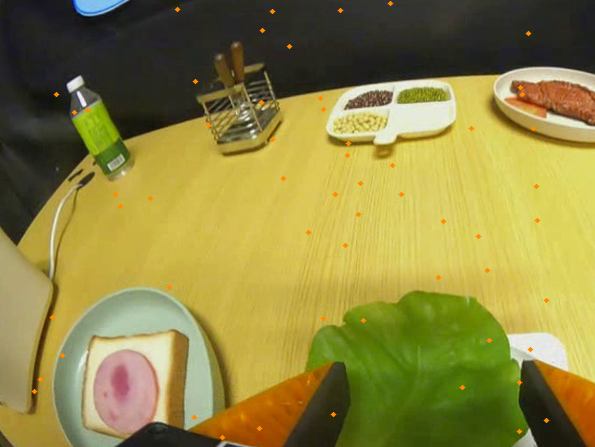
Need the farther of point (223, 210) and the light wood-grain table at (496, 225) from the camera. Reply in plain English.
Depth comparison of point (223, 210) and the light wood-grain table at (496, 225): the farther is point (223, 210).
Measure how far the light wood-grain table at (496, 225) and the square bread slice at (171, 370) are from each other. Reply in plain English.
The distance separating the light wood-grain table at (496, 225) and the square bread slice at (171, 370) is roughly 0.28 m.
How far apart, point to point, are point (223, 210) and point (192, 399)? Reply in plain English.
distance from point (223, 210) to point (192, 399) is roughly 0.24 m
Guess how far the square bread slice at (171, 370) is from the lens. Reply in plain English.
The camera is separated from the square bread slice at (171, 370) by 0.23 m.
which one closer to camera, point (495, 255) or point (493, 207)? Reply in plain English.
Comparing point (495, 255) and point (493, 207), the smaller distance from the camera belongs to point (495, 255).
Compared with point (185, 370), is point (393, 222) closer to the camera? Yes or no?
No
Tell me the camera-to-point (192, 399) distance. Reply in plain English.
The camera is separated from point (192, 399) by 0.22 m.
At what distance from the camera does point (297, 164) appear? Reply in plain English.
Measured from the camera, point (297, 164) is 0.43 m away.
